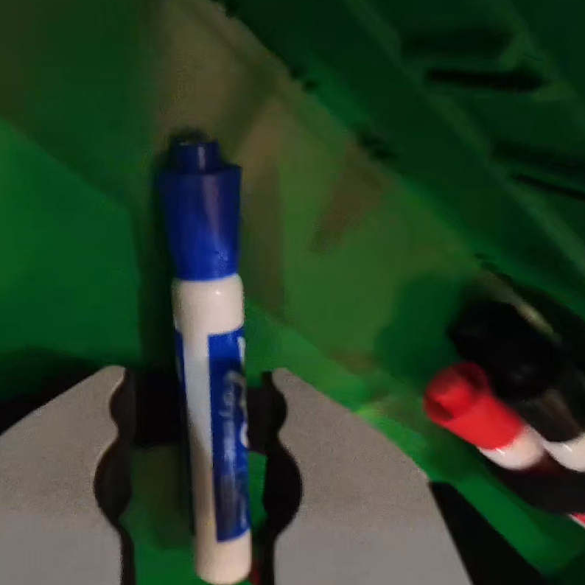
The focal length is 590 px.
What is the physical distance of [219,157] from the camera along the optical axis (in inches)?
5.34

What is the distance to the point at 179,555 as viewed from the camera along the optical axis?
7.31 inches

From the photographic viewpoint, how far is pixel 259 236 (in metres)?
0.154

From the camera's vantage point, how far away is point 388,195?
16.0 cm

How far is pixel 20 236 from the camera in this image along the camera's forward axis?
0.450ft

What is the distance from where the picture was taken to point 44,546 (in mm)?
72

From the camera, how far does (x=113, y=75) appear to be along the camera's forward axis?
0.133 meters

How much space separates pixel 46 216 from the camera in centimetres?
13.8
